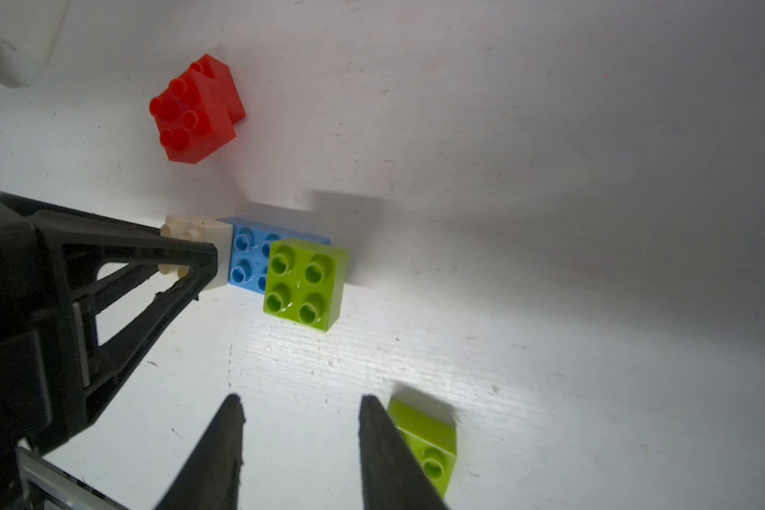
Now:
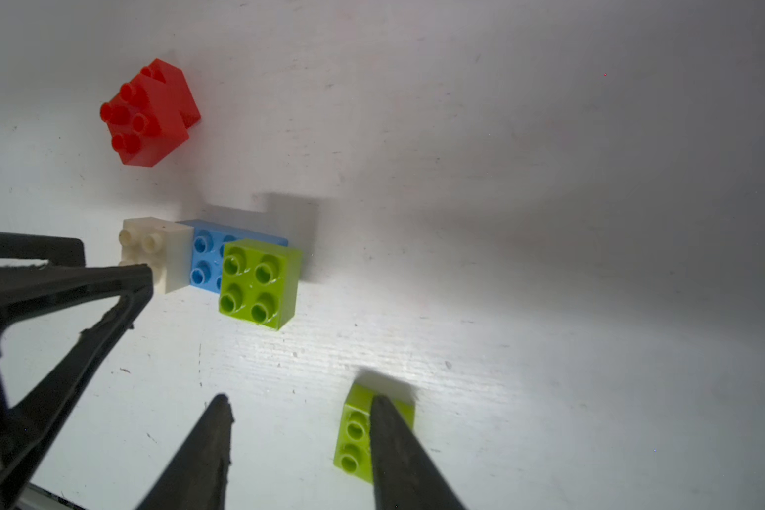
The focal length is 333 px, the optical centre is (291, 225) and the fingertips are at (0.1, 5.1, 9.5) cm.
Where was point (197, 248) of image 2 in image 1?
[238, 246]
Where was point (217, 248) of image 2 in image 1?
[259, 246]
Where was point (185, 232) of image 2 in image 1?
[224, 229]
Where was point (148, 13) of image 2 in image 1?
[197, 8]
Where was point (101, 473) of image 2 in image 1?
[123, 461]
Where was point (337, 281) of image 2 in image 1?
[379, 292]
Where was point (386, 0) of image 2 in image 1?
[451, 4]
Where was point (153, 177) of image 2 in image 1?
[192, 174]
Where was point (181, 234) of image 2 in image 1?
[220, 232]
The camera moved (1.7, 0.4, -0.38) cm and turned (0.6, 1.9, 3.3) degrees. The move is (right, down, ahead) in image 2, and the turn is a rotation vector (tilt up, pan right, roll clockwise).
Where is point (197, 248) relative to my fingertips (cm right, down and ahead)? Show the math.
Match in image 1: (238, 246)
Lens distortion: small
With the camera's turn undone = (238, 246) rotated by (-0.6, -1.9, -3.3) degrees = (228, 253)
Disparity in x = 228 - 197 = 31 px
Pixels from centre = 228 - 291 = -63 px
Depth = (focal length * move right - pixels from centre * move ahead) / disparity = (333 * 1.7 - (-63) * (-0.38)) / 31 = (566.1 - 23.94) / 31 = 542.16 / 31 = 17.5 cm
Right of the camera = (x - centre x) * depth / focal length = (197 - 291) * 17.5 / 333 = -4.9 cm
Down from the camera = (y - centre y) * depth / focal length = (248 - 225) * 17.5 / 333 = 1.2 cm
Offset = (right, down, depth) - fingertips = (-4.9, 1.2, 17.5) - (0.1, 5.1, 9.5) = (-5.0, -3.9, 8.0) cm
Is that point where the fingertips would close? no
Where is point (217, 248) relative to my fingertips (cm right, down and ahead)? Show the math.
Match in image 1: (259, 246)
Lens distortion: small
With the camera's turn undone = (259, 246) rotated by (-0.6, -1.9, -3.3) degrees = (249, 252)
Disparity in x = 249 - 217 = 32 px
Pixels from centre = 249 - 291 = -42 px
Depth = (focal length * move right - pixels from centre * move ahead) / disparity = (333 * 1.7 - (-42) * (-0.38)) / 32 = (566.1 - 15.96) / 32 = 550.14 / 32 = 17.2 cm
Right of the camera = (x - centre x) * depth / focal length = (217 - 291) * 17.2 / 333 = -3.8 cm
Down from the camera = (y - centre y) * depth / focal length = (248 - 225) * 17.2 / 333 = 1.2 cm
Offset = (right, down, depth) - fingertips = (-3.8, 1.2, 17.2) - (0.1, 5.1, 9.5) = (-3.9, -3.9, 7.7) cm
Is that point where the fingertips would close? no
